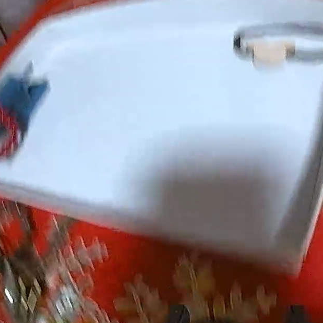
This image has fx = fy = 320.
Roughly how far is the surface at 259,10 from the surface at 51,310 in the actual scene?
Measured in 3D, the distance from the surface at 259,10 to the surface at 51,310 is 0.27 metres.
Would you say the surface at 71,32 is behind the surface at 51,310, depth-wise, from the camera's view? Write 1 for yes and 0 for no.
1
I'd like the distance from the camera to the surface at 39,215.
The surface at 39,215 lies at roughly 0.23 metres from the camera.
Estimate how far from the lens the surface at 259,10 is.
The surface at 259,10 sits 0.24 metres from the camera.
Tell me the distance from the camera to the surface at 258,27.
The surface at 258,27 has a depth from the camera of 0.25 metres.
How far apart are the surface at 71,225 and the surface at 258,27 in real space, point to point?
The distance of the surface at 71,225 from the surface at 258,27 is about 0.22 metres.
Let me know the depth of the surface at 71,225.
From the viewpoint of this photo, the surface at 71,225 is 0.21 metres away.
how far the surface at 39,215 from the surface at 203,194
The surface at 39,215 and the surface at 203,194 are 0.12 metres apart.
